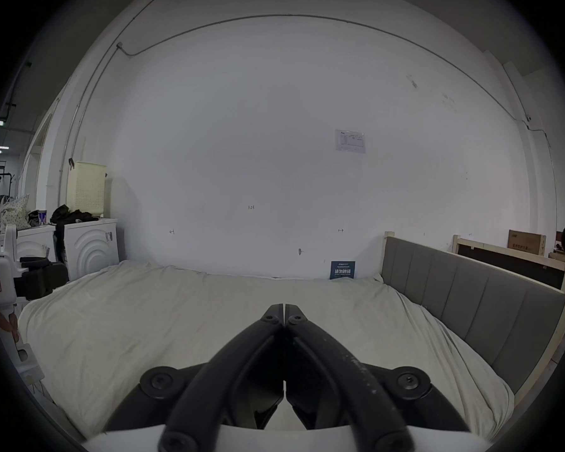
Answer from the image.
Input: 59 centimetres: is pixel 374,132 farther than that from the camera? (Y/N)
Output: Y
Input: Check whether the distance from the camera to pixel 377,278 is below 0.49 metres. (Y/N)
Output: N
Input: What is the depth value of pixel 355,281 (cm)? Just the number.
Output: 104.7
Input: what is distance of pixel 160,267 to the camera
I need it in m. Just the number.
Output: 1.085
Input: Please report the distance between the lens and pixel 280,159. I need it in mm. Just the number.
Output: 1148
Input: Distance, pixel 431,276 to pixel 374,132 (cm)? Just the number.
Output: 105.8
